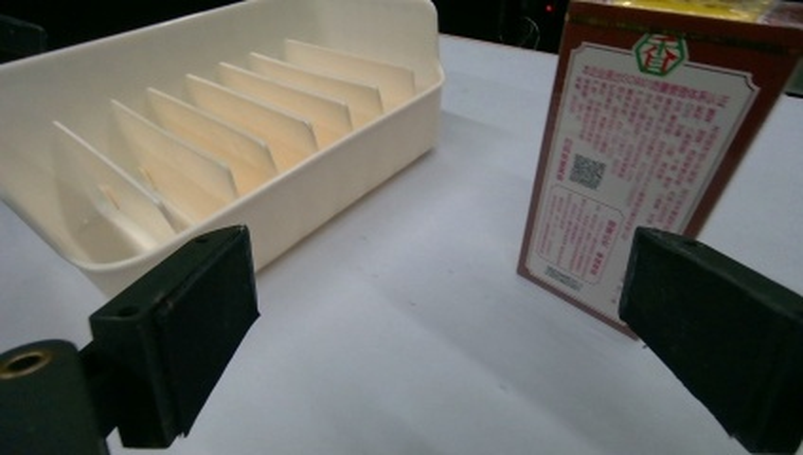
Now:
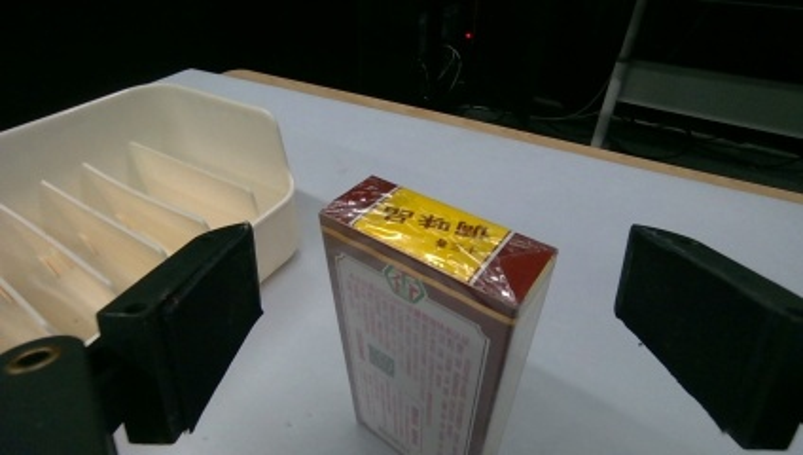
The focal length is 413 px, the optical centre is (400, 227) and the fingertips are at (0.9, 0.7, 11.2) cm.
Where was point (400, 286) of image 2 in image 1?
[652, 58]
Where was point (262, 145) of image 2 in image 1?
[415, 37]
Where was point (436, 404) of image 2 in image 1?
[646, 205]
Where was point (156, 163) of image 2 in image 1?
[311, 57]
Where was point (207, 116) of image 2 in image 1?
[361, 13]
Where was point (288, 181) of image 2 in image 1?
[438, 71]
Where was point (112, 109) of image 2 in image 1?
[276, 4]
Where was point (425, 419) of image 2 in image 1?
[622, 232]
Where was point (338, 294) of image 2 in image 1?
[557, 101]
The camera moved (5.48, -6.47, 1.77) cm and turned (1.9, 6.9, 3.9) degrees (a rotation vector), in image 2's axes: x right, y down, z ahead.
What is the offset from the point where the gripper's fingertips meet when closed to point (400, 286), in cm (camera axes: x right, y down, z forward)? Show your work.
Match in image 1: (652, 58)
Lens distortion: small
With the camera's turn undone = (652, 58) rotated by (-1.9, -6.9, -3.9) degrees = (575, 70)
Parallax in y = 70 − 286 = -216 px
Pixels from centre = 70 − 227 = -157 px
Depth = (focal length × move down − pixels from centre × move ahead) / parallax = (413 × (-6.47) − (-157) × 1.77) / (-216) = (-2672.11 − (-277.89)) / (-216) = -2394.22 / (-216) = 11.1 cm
Right of the camera = (x − centre x) × depth / focal length = (400 − 400) × 11.1 / 413 = 0.0 cm
Down from the camera = (y − centre y) × depth / focal length = (286 − 227) × 11.1 / 413 = 1.6 cm
Offset = (right, down, depth) − fingertips = (0.0, 1.6, 11.1) − (0.9, 0.7, 11.2) = (-0.9, 0.9, -0.1) cm
Between the fingers? yes
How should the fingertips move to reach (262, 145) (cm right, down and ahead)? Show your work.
Match in image 1: (415, 37)
Lens distortion: small
With the camera's turn undone = (415, 37) rotated by (-1.9, -6.9, -3.9) degrees = (353, 54)
Parallax in x = 353 − 262 = 91 px
Pixels from centre = 353 − 400 = -47 px
Depth = (focal length × move right − pixels from centre × move ahead) / parallax = (413 × 5.48 − (-47) × 1.77) / 91 = (2263.24 − (-83.19)) / 91 = 2346.43 / 91 = 25.8 cm
Right of the camera = (x − centre x) × depth / focal length = (262 − 400) × 25.8 / 413 = -8.6 cm
Down from the camera = (y − centre y) × depth / focal length = (145 − 227) × 25.8 / 413 = -5.1 cm
Offset = (right, down, depth) − fingertips = (-8.6, -5.1, 25.8) − (0.9, 0.7, 11.2) = (-9.5, -5.8, 14.6) cm
Between the fingers? no
